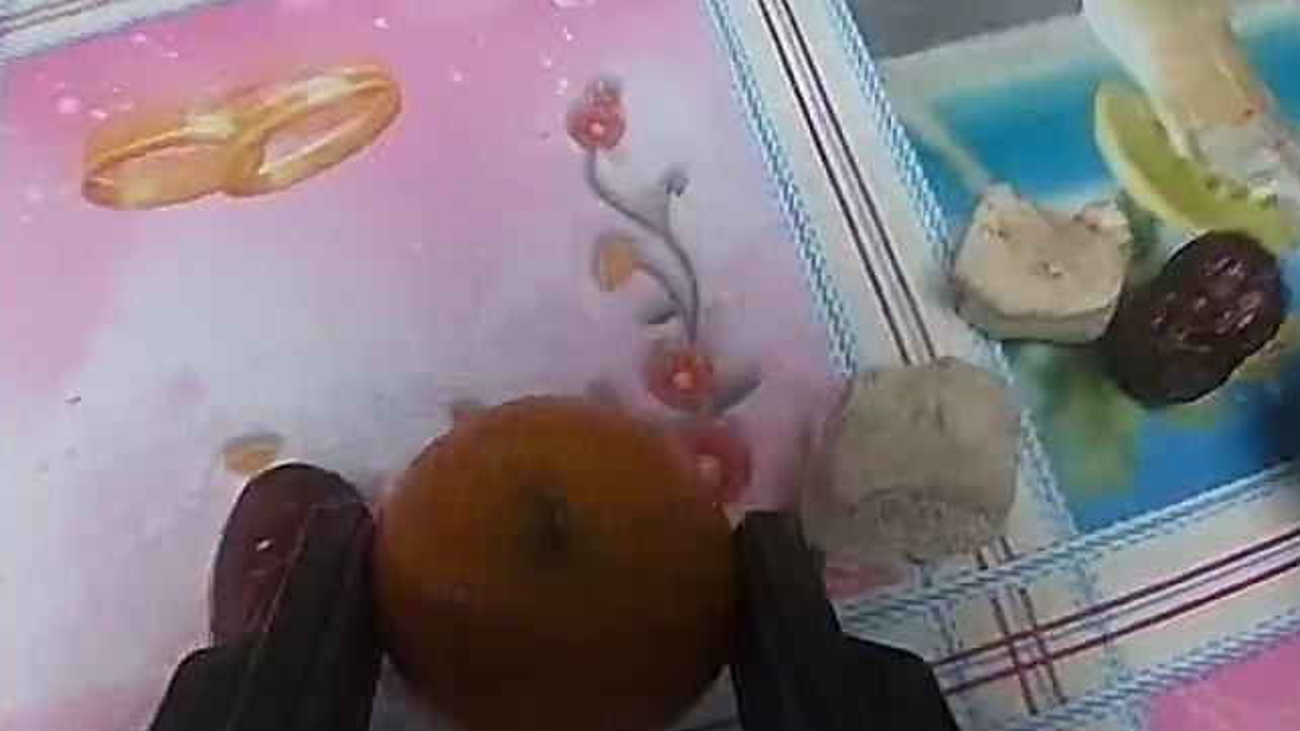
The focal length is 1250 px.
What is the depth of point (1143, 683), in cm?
13.4
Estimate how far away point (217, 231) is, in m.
0.188
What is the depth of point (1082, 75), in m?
0.189
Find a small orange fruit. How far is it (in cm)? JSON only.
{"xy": [549, 553], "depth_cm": 10.9}
